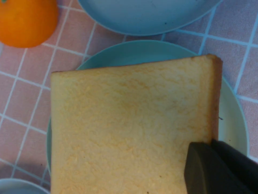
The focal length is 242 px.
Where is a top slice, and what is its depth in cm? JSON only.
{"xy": [127, 126], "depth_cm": 12.6}
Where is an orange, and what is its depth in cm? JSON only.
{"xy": [21, 21], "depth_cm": 28.2}
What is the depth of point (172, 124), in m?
0.116
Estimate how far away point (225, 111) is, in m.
0.239
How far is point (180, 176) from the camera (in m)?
0.114
